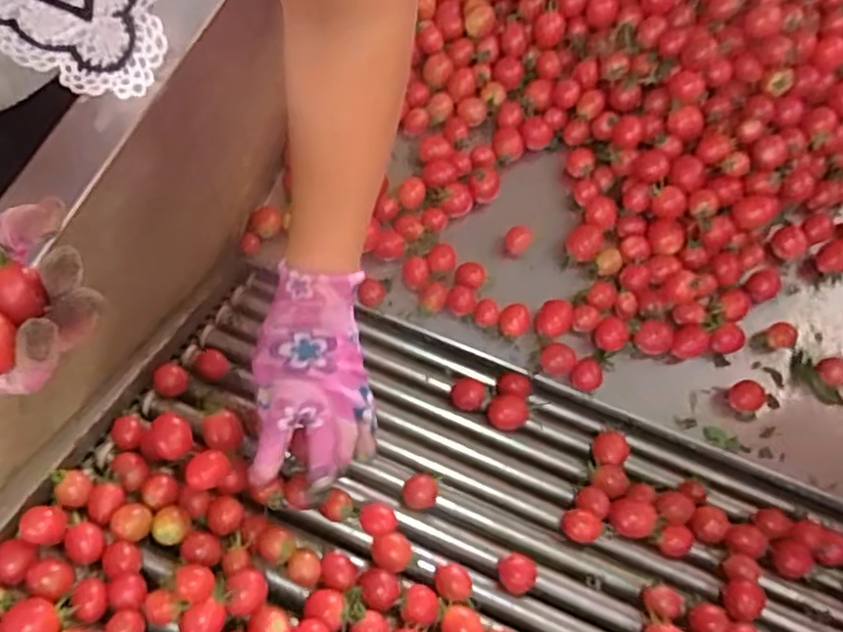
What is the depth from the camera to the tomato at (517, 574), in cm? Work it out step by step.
Edges: (517, 552), (517, 596)
Physical size across the view ≈ 3.3 cm
Size in pixels = 596 - 552 = 44 px
Focal length ≈ 670 px
Distance from the camera = focal length × physical size / size in pixels = 670 × 3.3 / 44 = 50.2 cm
